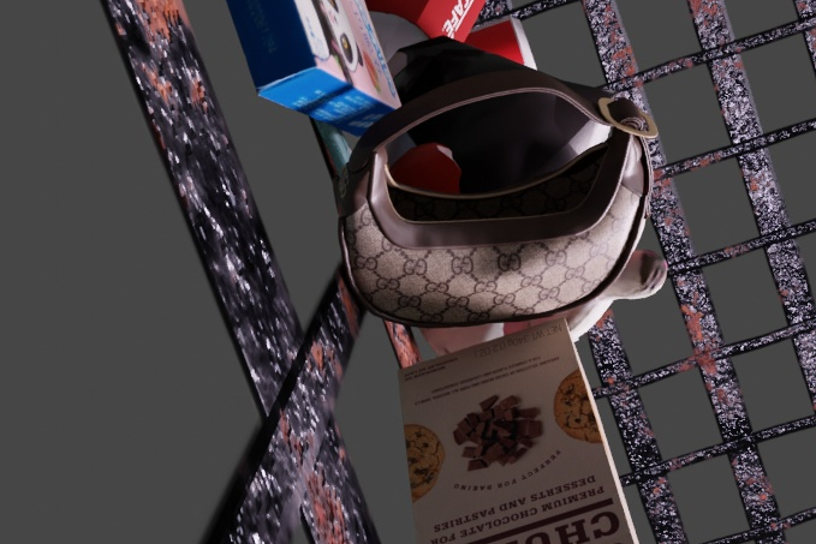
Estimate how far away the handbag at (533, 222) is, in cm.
55.2
